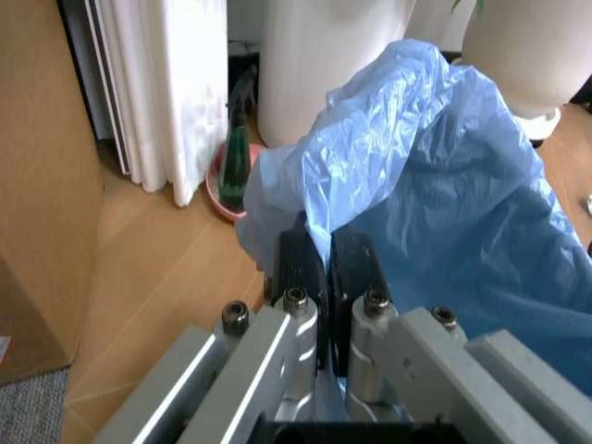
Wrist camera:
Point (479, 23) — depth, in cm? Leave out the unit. 99.8
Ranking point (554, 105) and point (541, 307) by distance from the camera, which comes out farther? point (554, 105)
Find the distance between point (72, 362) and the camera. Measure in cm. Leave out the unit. 44.8
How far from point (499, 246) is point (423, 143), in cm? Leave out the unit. 8.6
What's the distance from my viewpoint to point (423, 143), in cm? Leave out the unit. 19.2
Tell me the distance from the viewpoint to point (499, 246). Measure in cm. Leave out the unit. 21.3
